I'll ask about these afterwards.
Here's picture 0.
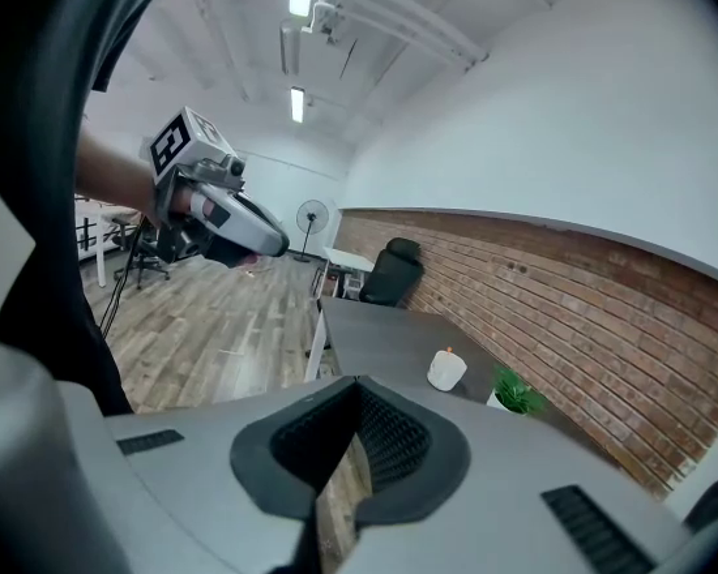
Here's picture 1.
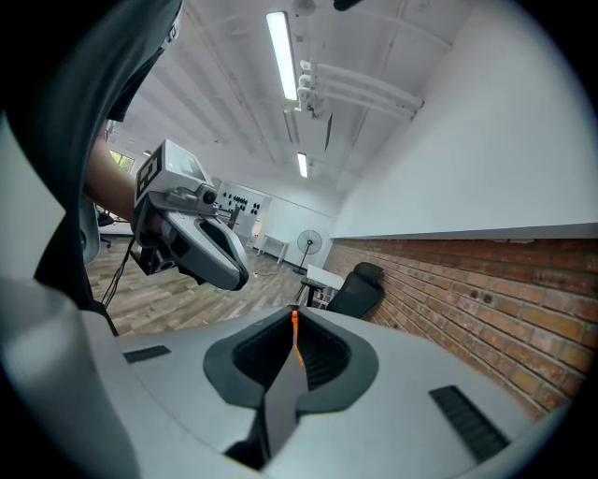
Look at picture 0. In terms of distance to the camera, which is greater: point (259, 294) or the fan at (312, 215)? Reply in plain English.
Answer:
That's the fan at (312, 215).
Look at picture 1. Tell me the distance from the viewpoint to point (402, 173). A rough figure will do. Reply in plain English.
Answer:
About 1.1 meters from the camera.
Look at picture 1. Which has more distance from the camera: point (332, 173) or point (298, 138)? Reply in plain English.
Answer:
That's point (332, 173).
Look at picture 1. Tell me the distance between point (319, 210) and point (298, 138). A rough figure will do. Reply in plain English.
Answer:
About 2.4 meters, straight-line.
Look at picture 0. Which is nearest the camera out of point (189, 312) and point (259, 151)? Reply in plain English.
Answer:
Point (189, 312) sits closer.
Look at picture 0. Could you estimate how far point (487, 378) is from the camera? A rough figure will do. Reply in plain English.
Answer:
Estimated at 0.6 meters.
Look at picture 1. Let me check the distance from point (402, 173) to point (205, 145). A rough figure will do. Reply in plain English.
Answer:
The distance is about 6.3 meters.
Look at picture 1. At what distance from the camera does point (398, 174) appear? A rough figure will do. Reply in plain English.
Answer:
Approximately 1.2 meters.
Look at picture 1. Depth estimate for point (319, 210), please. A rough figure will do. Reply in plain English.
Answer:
Maybe 4.4 meters.
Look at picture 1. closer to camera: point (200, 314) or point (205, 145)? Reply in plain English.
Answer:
Point (200, 314) is nearer.
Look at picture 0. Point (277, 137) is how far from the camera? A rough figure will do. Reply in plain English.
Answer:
It's roughly 3.5 meters from the lens.
